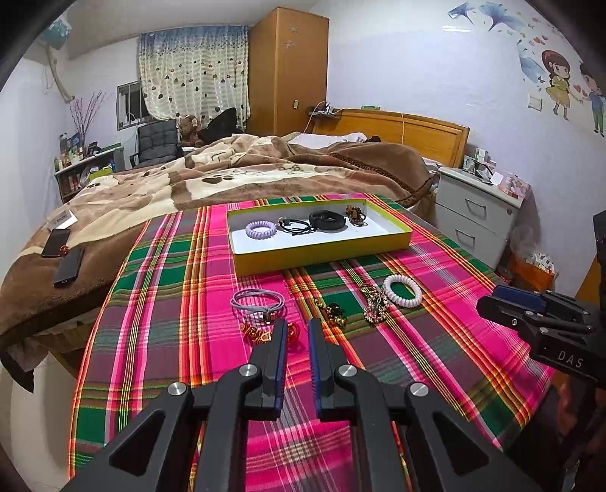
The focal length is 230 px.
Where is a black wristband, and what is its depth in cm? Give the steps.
Position in the image: (325, 219)
Edge pixels: (309, 220), (345, 220)
Apparent span = 345 − 309 = 36 px
Physical span ≈ 6.4 cm
Depth = focal length × physical span / apparent span = 230 × 6.4 / 36 = 40.9 cm
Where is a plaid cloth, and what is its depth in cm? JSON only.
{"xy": [167, 325], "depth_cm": 21.1}
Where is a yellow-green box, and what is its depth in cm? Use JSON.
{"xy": [383, 238], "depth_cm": 32.7}
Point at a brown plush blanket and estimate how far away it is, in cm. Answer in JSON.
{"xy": [241, 168], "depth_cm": 106.4}
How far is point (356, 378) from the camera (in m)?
0.07
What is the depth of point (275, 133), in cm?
187.0
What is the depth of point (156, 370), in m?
0.17
